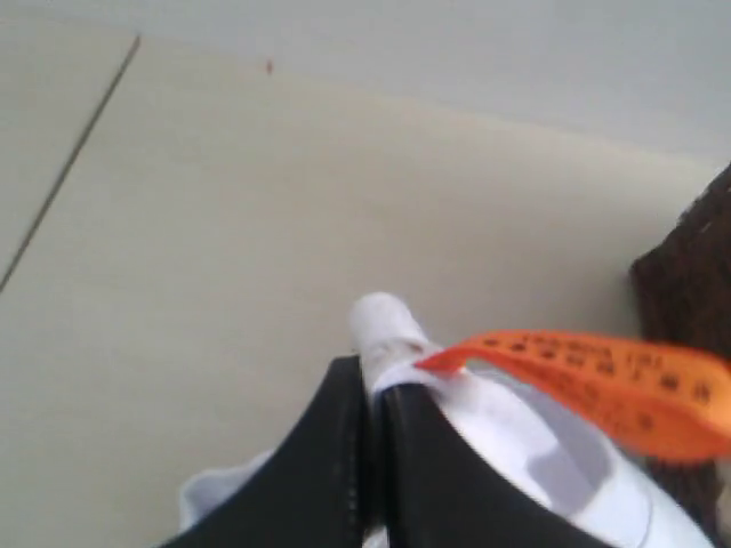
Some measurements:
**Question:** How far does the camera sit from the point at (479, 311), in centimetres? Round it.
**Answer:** 43

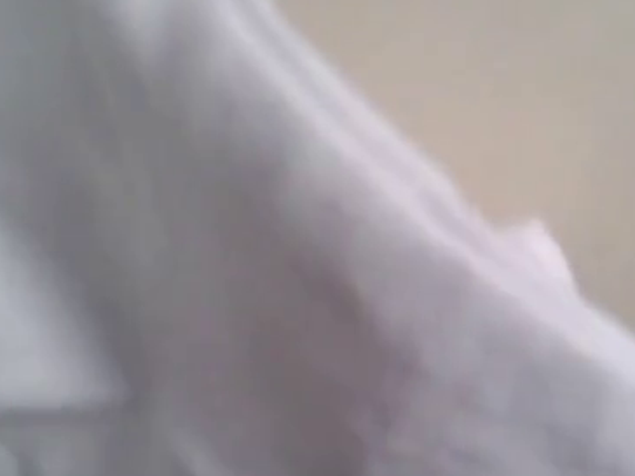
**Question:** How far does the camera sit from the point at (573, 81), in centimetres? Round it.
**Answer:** 10

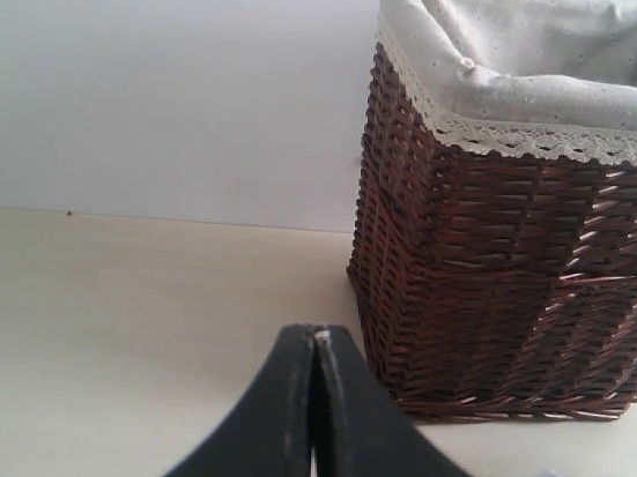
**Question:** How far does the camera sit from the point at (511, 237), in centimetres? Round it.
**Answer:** 43

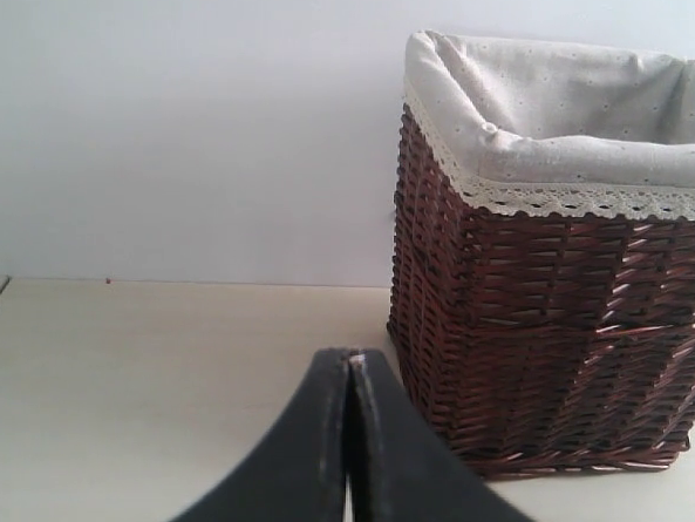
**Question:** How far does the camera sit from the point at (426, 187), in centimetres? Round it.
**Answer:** 50

